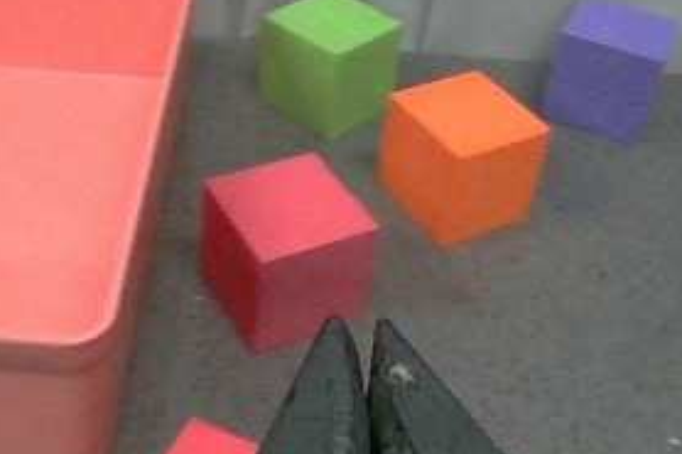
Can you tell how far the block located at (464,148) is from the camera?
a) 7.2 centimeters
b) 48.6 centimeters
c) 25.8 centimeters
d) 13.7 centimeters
b) 48.6 centimeters
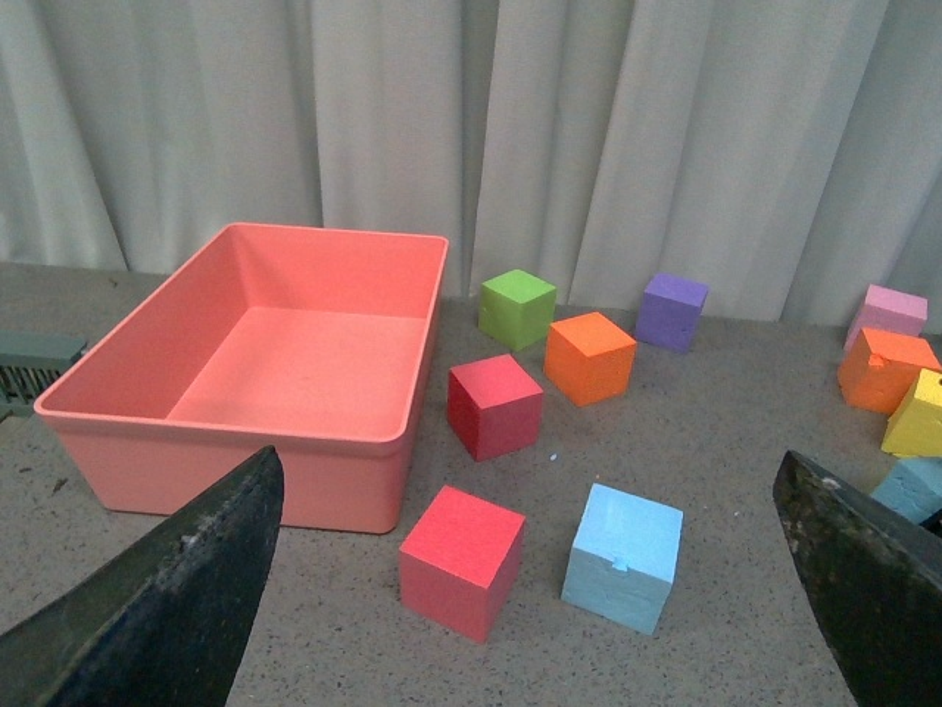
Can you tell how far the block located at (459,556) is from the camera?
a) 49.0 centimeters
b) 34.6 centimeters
b) 34.6 centimeters
